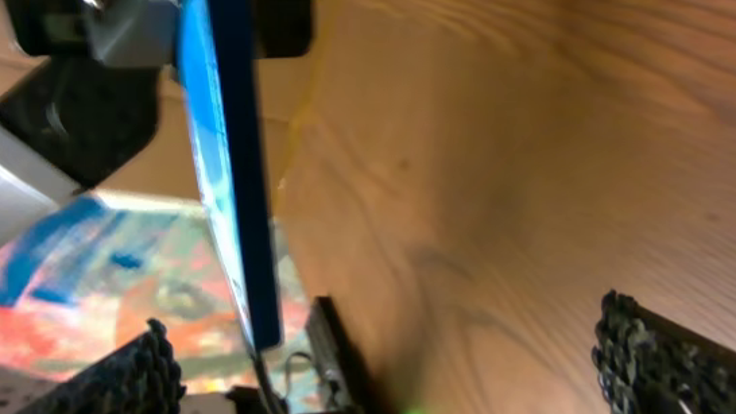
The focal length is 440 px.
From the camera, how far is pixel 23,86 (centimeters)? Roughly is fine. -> roughly 20 cm
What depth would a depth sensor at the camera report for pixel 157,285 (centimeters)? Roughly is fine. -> roughly 98 cm
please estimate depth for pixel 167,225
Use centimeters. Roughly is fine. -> roughly 92 cm
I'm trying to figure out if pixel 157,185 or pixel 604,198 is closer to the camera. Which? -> pixel 604,198
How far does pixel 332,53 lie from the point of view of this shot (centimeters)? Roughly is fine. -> roughly 76 cm
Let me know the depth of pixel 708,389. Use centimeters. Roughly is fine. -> roughly 7 cm
